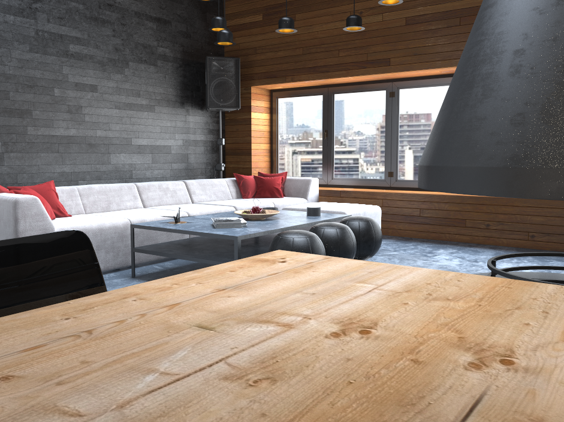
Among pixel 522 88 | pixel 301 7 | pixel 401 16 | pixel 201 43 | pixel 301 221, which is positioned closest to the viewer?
pixel 522 88

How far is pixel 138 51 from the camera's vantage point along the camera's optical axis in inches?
258

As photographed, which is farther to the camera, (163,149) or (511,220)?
(163,149)

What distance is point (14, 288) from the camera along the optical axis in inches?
37.8

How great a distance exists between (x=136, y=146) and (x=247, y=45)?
7.27ft

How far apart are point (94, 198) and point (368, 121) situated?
368cm

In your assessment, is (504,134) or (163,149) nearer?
(504,134)

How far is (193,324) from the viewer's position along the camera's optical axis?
31.1 inches

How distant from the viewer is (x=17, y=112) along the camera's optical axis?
5388 mm

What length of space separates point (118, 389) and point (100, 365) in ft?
0.25

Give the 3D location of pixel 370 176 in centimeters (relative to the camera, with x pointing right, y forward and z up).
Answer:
(119, 708, 46)

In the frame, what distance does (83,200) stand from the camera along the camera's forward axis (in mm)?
4977

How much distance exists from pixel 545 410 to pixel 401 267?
0.67 meters

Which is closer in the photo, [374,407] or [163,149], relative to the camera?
[374,407]

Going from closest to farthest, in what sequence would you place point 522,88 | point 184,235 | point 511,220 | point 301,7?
point 522,88 → point 184,235 → point 511,220 → point 301,7

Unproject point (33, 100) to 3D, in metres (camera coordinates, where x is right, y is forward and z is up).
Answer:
(-2.57, 5.51, 1.14)

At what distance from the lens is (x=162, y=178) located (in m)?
6.97

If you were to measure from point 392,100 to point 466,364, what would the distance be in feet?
21.2

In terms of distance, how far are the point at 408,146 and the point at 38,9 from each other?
14.7ft

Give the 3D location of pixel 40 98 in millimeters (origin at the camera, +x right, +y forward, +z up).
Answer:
(-2520, 5575, 1176)

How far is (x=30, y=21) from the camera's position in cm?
544

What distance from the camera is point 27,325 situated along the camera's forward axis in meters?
0.79

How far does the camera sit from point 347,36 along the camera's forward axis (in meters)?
6.58
